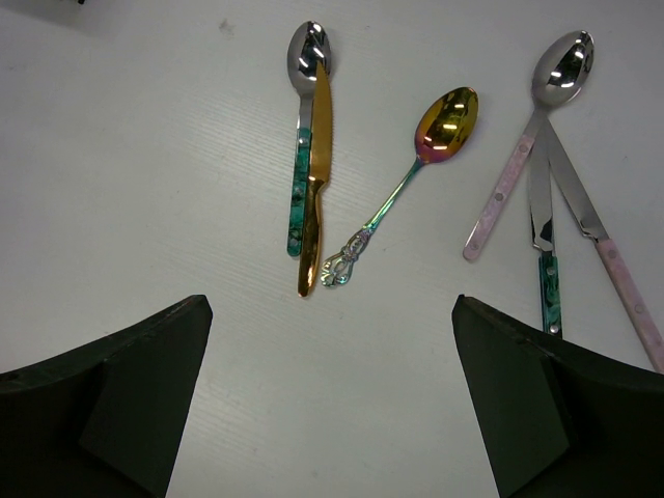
Query: Work out how far left or right the gold knife near (322, 114) is from the claw. I need it in mm. Digits only. Use signs: + is right.
Result: -8
Query: 300mm forward along the gripper axis — would that still leave it short of the iridescent spoon near (446, 127)? Answer yes or no.
Result: no
Query: how far left or right do the fingers have to go to be in line with the iridescent spoon near (446, 127)
I need it in mm. Digits only. Count right as positive.
Result: +96
Query: Distance the end effector must still advance to come level with the teal-handled knife near (541, 170) (mm)? Digits only.
Result: 193
Query: How far forward must the end effector still travel before its fingertips come level with the gold knife near (322, 114) (mm)? Digits only.
Result: 253
Query: Sideways move to line up with the teal-handled knife near (541, 170), please. I need it in mm. Digits only. Positive means right.
Result: +178
